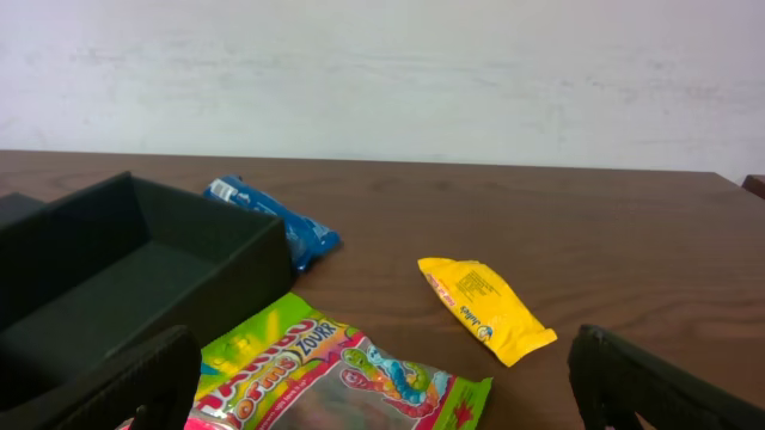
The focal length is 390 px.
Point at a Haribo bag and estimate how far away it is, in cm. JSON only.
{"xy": [328, 382], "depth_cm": 24.6}
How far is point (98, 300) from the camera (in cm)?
33.5
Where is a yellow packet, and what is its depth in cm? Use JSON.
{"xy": [484, 308], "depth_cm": 31.1}
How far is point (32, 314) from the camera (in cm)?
32.0
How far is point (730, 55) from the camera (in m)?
0.511
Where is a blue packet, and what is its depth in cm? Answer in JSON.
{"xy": [306, 235], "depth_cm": 38.4}
